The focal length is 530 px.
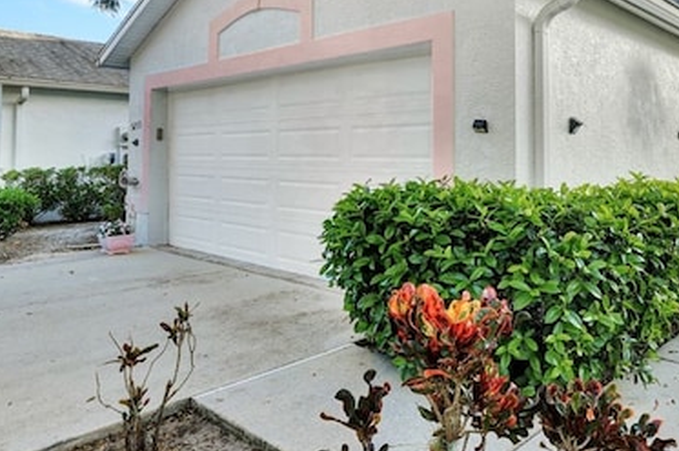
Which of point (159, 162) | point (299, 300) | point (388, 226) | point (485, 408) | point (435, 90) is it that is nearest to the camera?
point (485, 408)

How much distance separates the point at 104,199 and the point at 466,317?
44.8ft

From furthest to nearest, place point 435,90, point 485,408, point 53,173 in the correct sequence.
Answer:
point 53,173 → point 435,90 → point 485,408

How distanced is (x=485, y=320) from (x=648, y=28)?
6560 mm

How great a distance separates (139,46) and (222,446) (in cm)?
822

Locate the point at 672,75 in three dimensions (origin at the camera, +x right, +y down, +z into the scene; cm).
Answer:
(470, -211, 670)

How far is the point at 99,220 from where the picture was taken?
13.9m

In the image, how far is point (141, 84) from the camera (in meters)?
9.58

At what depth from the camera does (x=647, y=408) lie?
9.62ft

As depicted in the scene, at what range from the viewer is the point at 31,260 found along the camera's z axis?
8764 mm

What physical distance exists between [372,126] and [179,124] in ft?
15.0

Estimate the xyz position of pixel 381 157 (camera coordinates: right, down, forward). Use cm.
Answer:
(48, -76, 576)

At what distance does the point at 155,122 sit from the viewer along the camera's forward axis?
935 cm

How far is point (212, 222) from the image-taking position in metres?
8.68

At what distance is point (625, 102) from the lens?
223 inches

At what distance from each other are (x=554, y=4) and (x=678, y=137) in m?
4.10

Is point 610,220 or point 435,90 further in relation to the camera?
point 435,90

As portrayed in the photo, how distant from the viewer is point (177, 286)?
6742 millimetres

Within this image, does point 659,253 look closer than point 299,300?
Yes

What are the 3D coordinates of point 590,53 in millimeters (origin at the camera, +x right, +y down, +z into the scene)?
(2619, -1791, 5060)

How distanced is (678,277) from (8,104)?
16010 millimetres

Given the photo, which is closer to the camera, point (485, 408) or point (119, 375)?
point (485, 408)

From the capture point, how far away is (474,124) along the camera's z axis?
4511mm
